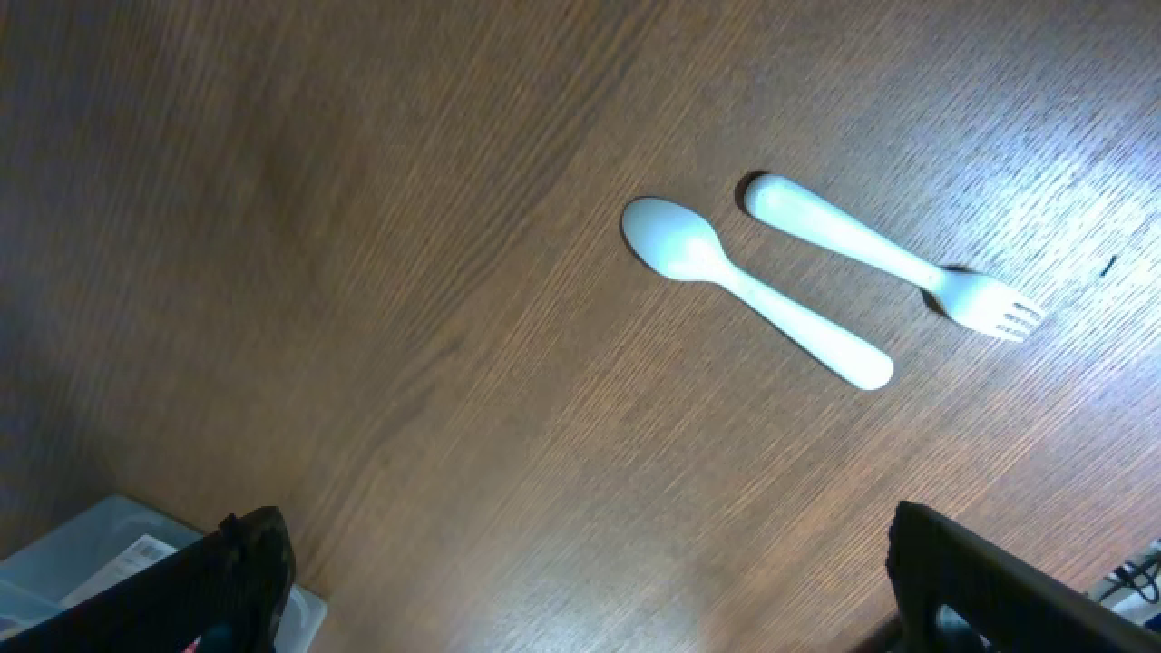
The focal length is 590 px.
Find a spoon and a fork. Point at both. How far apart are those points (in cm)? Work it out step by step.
Spoon: at (672, 236), depth ≈ 28.2 cm
Fork: at (982, 302), depth ≈ 27.7 cm
Gap in the image plane ≈ 15.0 cm
Depth gap = 28.2 − 27.7 = 0.5 cm
Distance = √(gap in the image plane² + depth gap²) = √(15.0² + 0.5²) = 15.0 cm
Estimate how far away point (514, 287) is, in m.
0.31
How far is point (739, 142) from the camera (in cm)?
27.4
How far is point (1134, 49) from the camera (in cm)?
24.6
